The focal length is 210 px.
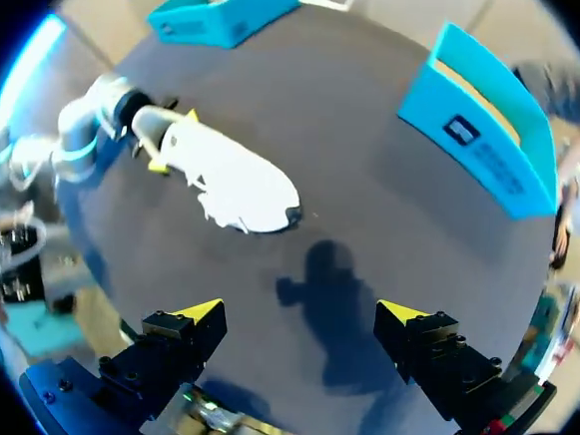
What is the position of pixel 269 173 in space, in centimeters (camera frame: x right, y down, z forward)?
(-2.7, -5.6, 26.2)

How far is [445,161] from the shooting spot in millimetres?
302

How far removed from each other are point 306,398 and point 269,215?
0.326 m

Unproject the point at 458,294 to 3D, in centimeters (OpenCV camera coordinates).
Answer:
(30.3, 13.7, 26.9)

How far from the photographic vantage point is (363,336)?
0.278 m

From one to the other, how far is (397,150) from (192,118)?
355 mm

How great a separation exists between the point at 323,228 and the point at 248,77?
0.338 meters

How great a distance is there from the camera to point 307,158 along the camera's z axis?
1.056 ft

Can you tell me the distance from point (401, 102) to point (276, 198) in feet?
1.035

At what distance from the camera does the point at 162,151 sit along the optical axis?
0.779ft

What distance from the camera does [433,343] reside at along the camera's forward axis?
0.058 meters

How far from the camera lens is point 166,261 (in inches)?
12.59

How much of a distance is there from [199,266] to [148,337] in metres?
0.269

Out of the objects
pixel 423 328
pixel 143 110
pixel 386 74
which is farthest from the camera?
pixel 386 74

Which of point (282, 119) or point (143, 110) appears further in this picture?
point (282, 119)

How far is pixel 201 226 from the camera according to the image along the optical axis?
12.67 inches

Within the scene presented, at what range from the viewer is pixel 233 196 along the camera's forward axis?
10.01 inches

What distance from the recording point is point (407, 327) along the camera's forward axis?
71mm

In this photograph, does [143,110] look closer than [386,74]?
Yes

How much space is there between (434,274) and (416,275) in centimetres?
3.8

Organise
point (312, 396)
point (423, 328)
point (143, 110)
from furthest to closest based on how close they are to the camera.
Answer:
1. point (312, 396)
2. point (143, 110)
3. point (423, 328)

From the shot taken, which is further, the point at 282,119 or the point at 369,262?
the point at 282,119

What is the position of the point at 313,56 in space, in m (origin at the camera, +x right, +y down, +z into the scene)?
(0.046, -0.348, 0.352)
